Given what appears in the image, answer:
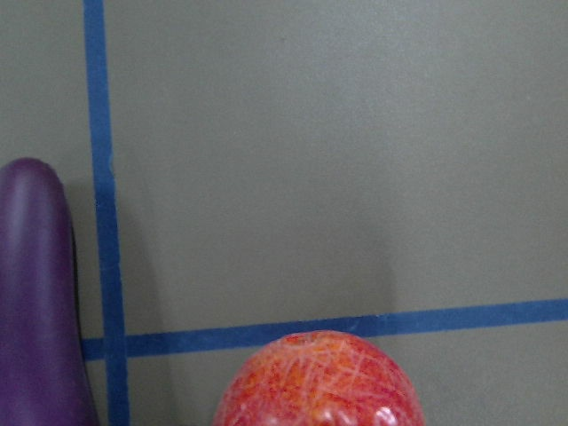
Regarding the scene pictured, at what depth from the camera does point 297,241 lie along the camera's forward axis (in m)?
0.191

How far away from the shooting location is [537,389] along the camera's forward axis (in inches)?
7.31

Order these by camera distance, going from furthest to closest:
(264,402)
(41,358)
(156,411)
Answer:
(156,411), (41,358), (264,402)

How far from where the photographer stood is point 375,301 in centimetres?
18.9

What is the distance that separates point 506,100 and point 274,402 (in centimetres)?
17.1

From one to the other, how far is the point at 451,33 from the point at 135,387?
22.4 cm

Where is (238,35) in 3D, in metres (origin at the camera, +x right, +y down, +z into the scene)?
(-0.022, -0.086, 0.199)

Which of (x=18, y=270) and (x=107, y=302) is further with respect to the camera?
(x=107, y=302)

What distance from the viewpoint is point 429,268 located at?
190 millimetres

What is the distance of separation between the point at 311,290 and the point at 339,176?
5.5cm

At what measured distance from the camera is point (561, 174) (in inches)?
7.60

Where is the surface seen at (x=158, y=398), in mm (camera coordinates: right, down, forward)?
(-57, 85, 186)

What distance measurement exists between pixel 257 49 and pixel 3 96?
12.5 centimetres

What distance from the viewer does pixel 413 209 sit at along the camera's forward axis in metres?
0.192

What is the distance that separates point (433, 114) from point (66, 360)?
0.632ft

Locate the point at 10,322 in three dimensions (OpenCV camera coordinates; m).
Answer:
(-0.105, 0.043, 0.156)

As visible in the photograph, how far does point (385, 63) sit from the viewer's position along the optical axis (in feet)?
0.648

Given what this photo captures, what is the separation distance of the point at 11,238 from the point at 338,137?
145mm

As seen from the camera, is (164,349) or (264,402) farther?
(164,349)

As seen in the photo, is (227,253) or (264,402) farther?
(227,253)

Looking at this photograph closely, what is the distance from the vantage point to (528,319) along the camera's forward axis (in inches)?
7.40

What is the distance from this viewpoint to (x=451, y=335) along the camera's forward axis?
18.8 cm

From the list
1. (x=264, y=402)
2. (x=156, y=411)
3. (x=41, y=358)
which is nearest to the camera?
(x=264, y=402)
